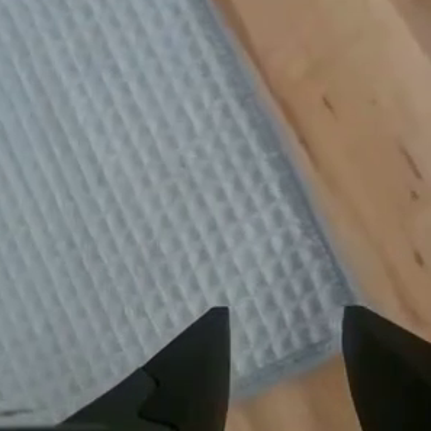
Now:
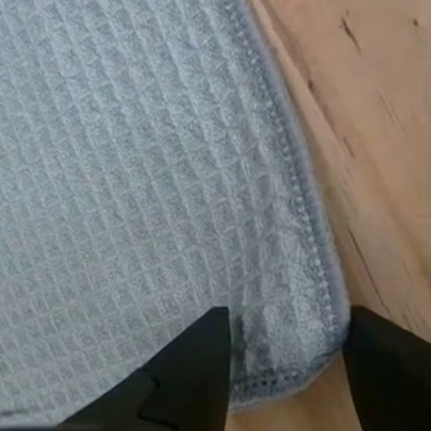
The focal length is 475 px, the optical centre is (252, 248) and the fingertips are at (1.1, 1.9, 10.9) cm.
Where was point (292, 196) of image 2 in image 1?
[302, 221]
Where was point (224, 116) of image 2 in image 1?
[235, 161]
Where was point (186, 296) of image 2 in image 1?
[199, 306]
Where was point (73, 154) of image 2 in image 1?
[87, 189]
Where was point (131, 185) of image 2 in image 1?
[146, 215]
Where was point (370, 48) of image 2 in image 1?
[344, 117]
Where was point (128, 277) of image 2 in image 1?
[142, 295]
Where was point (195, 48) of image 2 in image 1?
[208, 108]
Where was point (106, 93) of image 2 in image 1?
[124, 138]
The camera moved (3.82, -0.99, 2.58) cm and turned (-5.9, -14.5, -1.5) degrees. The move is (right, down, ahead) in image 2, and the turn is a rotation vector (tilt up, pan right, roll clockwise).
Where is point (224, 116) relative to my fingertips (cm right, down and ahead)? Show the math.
In image 1: (235, 161)
Lens distortion: small
Corrected for the turn = (235, 161) rotated by (5.9, 14.5, 1.5) degrees = (361, 107)
Shift in x = 361 − 224 = 137 px
Pixels from centre = 361 − 252 = 109 px
Depth = (focal length × move right − pixels from centre × move ahead) / shift = (475 × 3.82 − 109 × 2.58) / 137 = (1814.5 − 281.22) / 137 = 1533.28 / 137 = 11.2 cm
Right of the camera = (x − centre x) × depth / focal length = (224 − 252) × 11.2 / 475 = -0.7 cm
Down from the camera = (y − centre y) × depth / focal length = (116 − 248) × 11.2 / 475 = -3.1 cm
From the fingertips = (right, down, depth) − fingertips = (-0.7, -3.1, 11.2) − (1.1, 1.9, 10.9) = (-1.8, -5.0, 0.3) cm
Would closing now pinch that exact spot? no
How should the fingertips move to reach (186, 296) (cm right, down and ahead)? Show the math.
In image 1: (199, 306)
Lens distortion: small
Corrected for the turn = (199, 306) rotated by (5.9, 14.5, 1.5) degrees = (319, 257)
Shift in x = 319 − 186 = 133 px
Pixels from centre = 319 − 252 = 67 px
Depth = (focal length × move right − pixels from centre × move ahead) / shift = (475 × 3.82 − 67 × 2.58) / 133 = (1814.5 − 172.86) / 133 = 1641.64 / 133 = 12.3 cm
Right of the camera = (x − centre x) × depth / focal length = (186 − 252) × 12.3 / 475 = -1.7 cm
Down from the camera = (y − centre y) × depth / focal length = (296 − 248) × 12.3 / 475 = 1.2 cm
From the fingertips = (right, down, depth) − fingertips = (-1.7, 1.2, 12.3) − (1.1, 1.9, 10.9) = (-2.8, -0.7, 1.4) cm
Would closing now pinch that exact spot? maybe
